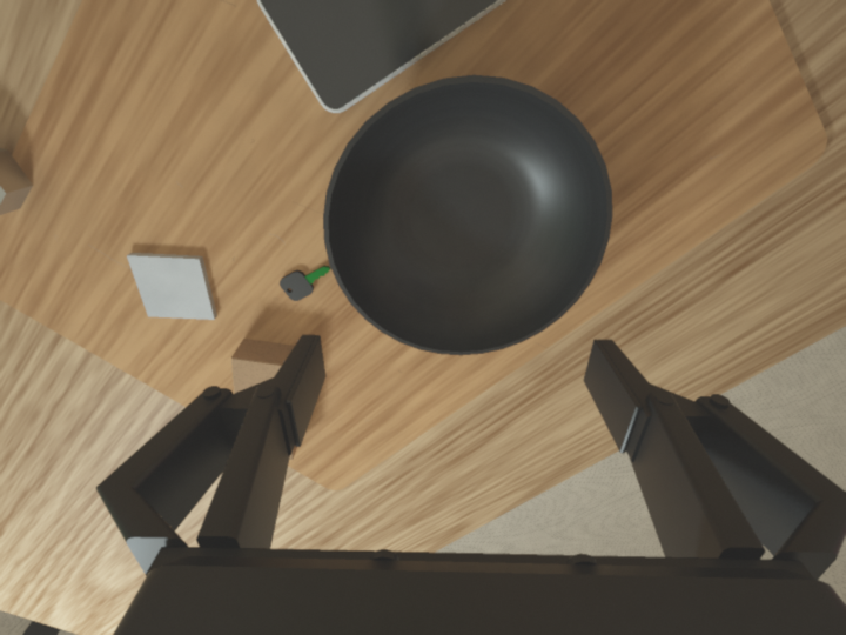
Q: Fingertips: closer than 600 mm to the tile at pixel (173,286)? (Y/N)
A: Y
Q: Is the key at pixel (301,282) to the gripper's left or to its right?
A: left
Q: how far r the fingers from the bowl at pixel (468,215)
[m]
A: ~0.148 m
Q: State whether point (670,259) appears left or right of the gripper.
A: right
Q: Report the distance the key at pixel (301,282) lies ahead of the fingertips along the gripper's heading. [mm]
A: ~147 mm
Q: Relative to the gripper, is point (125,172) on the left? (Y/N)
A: Y
